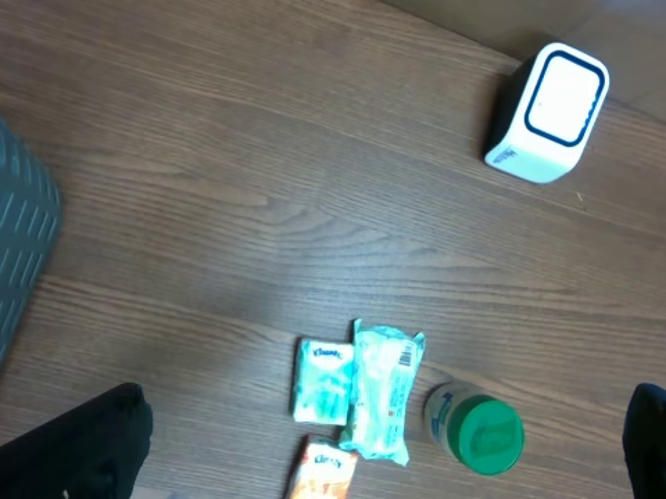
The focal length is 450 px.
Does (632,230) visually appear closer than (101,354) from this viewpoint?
No

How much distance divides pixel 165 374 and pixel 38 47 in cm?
32.2

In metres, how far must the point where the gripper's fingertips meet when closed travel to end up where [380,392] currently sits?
0.353

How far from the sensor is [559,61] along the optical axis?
43.6cm

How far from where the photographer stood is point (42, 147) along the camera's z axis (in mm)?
424

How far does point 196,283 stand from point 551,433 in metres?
0.417

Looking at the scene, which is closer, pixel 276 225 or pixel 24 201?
pixel 24 201

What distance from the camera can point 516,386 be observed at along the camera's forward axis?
48.5 centimetres

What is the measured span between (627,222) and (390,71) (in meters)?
0.348

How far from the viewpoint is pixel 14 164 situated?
0.308 metres

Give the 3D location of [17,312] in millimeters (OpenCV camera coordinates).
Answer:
(-256, 51, 384)

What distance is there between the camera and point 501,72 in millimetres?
521

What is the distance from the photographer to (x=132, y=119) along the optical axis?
440mm

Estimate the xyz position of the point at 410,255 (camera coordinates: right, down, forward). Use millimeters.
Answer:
(83, 7, 477)

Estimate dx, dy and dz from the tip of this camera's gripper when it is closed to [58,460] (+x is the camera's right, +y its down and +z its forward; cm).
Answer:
(-4.9, -0.1, -2.2)

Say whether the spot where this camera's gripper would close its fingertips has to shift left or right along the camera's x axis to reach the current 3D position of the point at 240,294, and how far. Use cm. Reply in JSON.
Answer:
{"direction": "left", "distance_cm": 9.4}

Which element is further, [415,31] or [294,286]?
[415,31]

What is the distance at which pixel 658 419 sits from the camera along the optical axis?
0.232ft

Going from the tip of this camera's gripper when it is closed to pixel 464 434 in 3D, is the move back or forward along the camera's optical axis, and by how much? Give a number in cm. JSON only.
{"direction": "forward", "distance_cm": 28.7}

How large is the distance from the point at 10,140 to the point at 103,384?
21.7 centimetres

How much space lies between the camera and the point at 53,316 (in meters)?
0.412

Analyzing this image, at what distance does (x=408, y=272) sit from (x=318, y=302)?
0.101 meters

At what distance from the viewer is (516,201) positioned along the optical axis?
1.666 feet

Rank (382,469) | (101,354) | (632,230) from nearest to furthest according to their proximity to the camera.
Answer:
(101,354)
(382,469)
(632,230)

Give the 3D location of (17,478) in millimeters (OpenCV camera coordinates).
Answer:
(-43, 32, 65)

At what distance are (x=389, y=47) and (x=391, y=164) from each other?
133 millimetres

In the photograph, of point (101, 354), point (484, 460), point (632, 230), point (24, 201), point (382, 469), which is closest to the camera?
point (24, 201)
